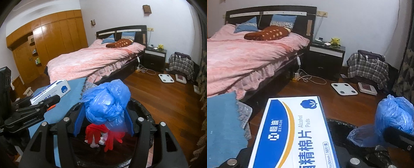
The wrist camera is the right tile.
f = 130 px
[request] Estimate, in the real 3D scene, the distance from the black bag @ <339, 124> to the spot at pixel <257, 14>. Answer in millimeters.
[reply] My estimate is 2404 mm.
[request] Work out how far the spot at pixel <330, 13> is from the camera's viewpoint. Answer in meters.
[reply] Roughly 1.856 m.
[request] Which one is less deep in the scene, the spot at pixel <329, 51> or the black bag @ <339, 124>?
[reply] The black bag @ <339, 124> is closer.
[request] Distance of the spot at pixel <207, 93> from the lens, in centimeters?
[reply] About 53.4 cm.
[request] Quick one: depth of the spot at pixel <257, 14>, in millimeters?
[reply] Somewhere near 2060 mm.
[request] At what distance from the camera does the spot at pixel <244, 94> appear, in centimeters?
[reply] About 86.5 cm.
